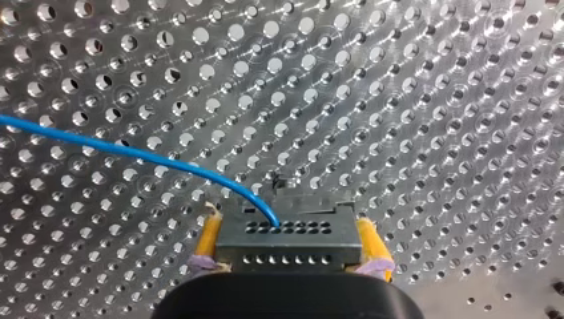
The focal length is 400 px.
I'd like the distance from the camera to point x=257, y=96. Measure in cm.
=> 24.3
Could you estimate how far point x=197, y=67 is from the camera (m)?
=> 0.234
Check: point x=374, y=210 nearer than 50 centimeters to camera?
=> Yes.
